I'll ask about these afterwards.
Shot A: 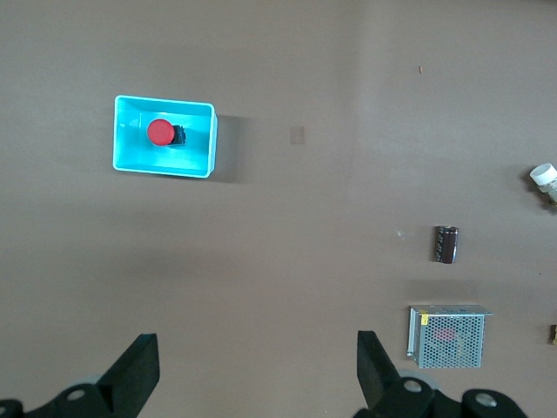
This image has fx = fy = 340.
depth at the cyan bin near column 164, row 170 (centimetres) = 53.6
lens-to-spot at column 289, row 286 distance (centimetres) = 60.0
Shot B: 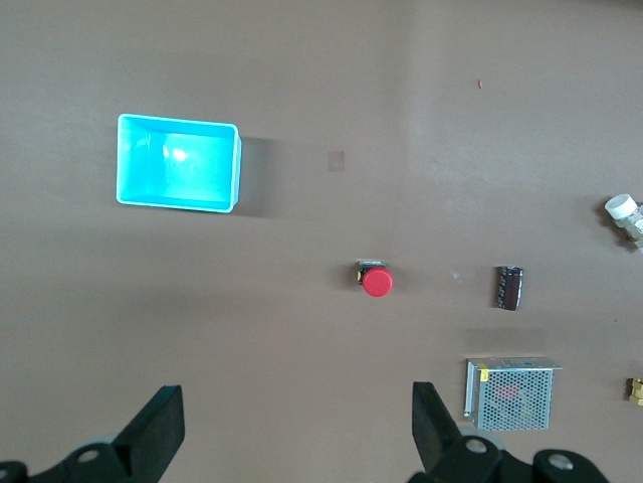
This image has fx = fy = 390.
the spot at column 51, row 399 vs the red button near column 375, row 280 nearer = red button near column 375, row 280
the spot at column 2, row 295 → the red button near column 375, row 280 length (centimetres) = 53.7
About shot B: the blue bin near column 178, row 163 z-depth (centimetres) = 54.8
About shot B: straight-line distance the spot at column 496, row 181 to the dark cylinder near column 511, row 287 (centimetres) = 15.7
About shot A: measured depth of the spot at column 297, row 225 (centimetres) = 58.6
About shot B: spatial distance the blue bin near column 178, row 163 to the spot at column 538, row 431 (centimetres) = 69.5
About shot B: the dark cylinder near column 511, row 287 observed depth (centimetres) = 57.0
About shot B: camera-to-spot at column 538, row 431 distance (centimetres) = 62.4
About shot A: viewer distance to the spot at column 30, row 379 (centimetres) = 61.5
